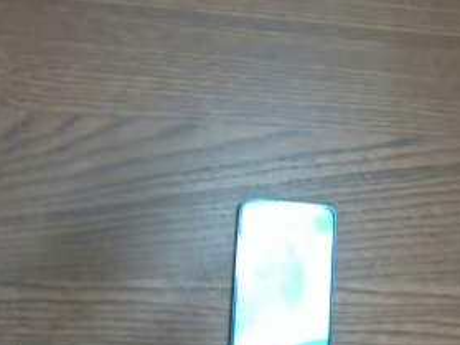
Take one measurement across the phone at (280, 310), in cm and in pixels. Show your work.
Physical size ≈ 7.4 cm
Edge pixels: (232, 308), (329, 312)
Apparent size = √((329 - 232)² + (312 - 308)²) = 97 px
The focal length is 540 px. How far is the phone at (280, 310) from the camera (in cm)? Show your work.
Distance = focal length × physical size / apparent size = 540 × 7.4 / 97 = 41.2 cm
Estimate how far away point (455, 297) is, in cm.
44.4
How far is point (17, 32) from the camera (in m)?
0.393
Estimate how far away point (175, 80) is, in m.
0.416
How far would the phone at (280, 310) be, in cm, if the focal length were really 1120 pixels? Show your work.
Distance = focal length × physical size / apparent size = 1120 × 7.4 / 97 = 85.4 cm
